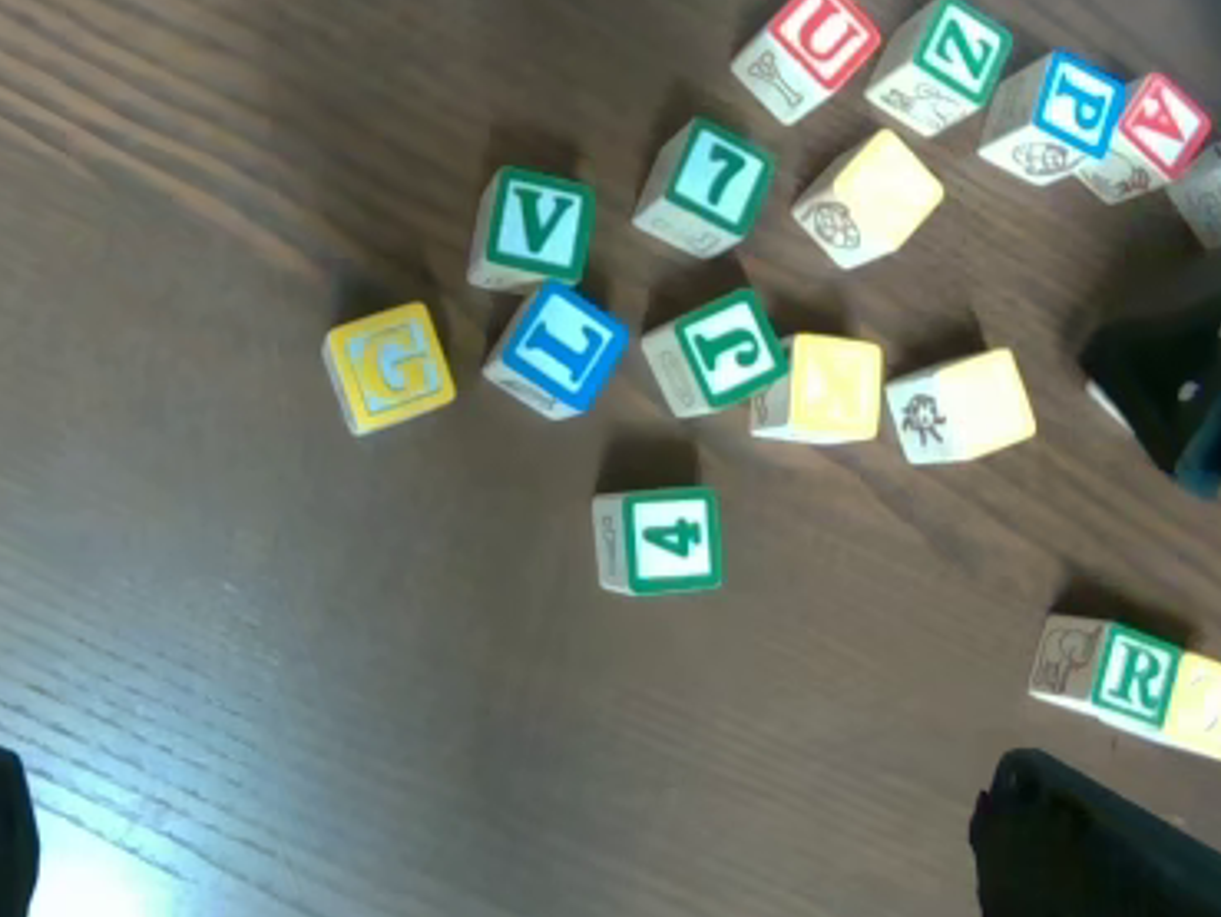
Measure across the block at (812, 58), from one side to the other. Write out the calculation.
Actual size ≈ 3.1 cm
Edge pixels: (774, 20), (842, 88)
Size in the image = √((842 - 774)² + (88 - 20)²) = 96 px
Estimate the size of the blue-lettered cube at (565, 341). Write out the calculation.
Actual size ≈ 3.3 cm
Edge pixels: (528, 401), (588, 306)
Size in the image = √((588 - 528)² + (401 - 306)²) = 112 px
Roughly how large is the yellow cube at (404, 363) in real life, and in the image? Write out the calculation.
Actual size ≈ 3.2 cm
Edge pixels: (336, 386), (443, 351)
Size in the image = √((443 - 336)² + (386 - 351)²) = 113 px
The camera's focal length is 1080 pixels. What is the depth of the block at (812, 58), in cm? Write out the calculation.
Depth = focal length × actual size / size in the image = 1080 × 3.1 / 96 = 34.9 cm
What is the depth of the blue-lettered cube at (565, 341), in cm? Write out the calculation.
Depth = focal length × actual size / size in the image = 1080 × 3.3 / 112 = 31.8 cm
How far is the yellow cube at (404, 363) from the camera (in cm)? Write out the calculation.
Depth = focal length × actual size / size in the image = 1080 × 3.2 / 113 = 30.6 cm
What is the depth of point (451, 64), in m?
0.350
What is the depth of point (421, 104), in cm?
34.7
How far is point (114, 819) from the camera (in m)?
0.313
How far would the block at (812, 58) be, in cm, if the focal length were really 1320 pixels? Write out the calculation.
Depth = focal length × actual size / size in the image = 1320 × 3.1 / 96 = 42.6 cm
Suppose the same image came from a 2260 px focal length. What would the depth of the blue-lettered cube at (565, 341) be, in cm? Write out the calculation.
Depth = focal length × actual size / size in the image = 2260 × 3.3 / 112 = 66.6 cm
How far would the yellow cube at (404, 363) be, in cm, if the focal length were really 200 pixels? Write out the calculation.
Depth = focal length × actual size / size in the image = 200 × 3.2 / 113 = 5.7 cm
